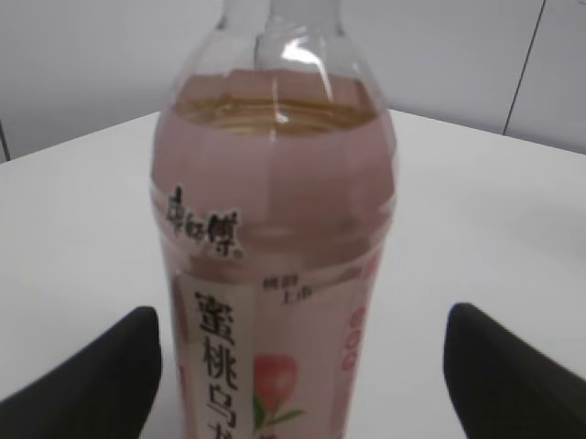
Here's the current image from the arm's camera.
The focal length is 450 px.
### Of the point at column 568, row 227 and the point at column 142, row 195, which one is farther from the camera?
The point at column 568, row 227

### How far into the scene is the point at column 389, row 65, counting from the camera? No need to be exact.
0.69 meters

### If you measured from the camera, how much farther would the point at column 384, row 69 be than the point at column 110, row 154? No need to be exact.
0.28 meters

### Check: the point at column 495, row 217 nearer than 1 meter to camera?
Yes

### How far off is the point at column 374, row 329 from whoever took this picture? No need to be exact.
0.29 meters

